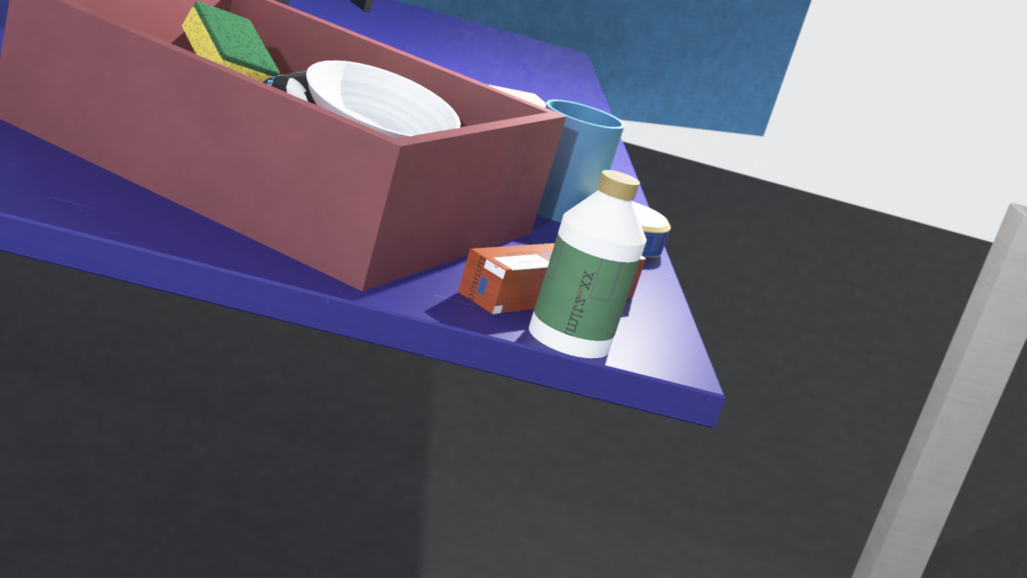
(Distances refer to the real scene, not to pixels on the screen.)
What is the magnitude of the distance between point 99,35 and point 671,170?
4.618 meters

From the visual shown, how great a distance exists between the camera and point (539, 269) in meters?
1.137

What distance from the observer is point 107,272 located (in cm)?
104.7

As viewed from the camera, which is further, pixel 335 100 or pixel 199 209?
pixel 335 100

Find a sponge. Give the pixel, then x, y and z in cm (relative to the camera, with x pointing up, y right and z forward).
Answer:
(228, 41), at (21.8, -25.1, 123.5)

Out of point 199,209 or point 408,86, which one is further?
point 408,86

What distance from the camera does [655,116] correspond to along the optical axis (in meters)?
6.421

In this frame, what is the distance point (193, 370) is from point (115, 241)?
72.05 inches

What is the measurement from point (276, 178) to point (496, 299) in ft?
0.652

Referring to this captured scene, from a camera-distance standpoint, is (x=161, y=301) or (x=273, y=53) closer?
(x=273, y=53)

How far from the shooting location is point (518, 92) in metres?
1.560

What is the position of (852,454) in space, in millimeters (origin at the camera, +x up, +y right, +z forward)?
(-401, 822, 3396)

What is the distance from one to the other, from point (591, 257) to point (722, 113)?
5.738 m

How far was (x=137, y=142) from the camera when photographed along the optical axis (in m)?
1.160

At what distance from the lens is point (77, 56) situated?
117.2cm

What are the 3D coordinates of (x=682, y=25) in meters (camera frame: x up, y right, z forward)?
(1.180, 0.757, 6.268)

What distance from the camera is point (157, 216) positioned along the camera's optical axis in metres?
1.112

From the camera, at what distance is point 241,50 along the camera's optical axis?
4.054 feet
